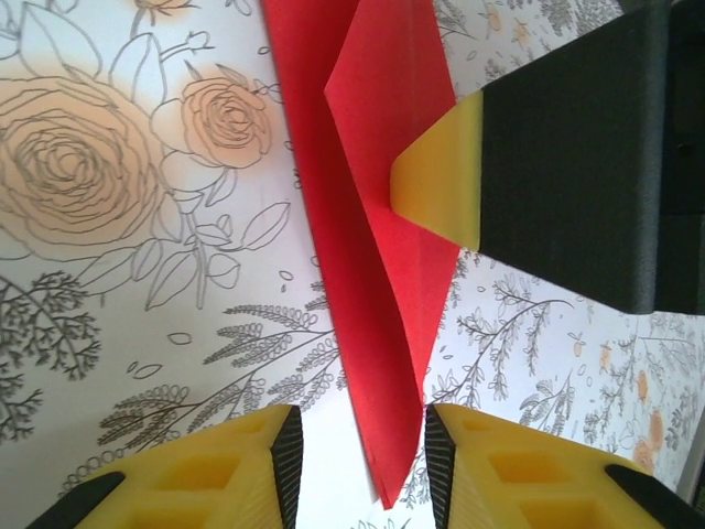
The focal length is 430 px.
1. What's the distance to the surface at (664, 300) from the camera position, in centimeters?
7.6
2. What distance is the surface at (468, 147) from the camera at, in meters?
0.093
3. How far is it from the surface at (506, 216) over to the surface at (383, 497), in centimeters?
10.1
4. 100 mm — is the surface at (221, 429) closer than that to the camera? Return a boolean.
true
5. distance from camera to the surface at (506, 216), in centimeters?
8.9
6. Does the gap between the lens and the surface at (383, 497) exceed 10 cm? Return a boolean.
true
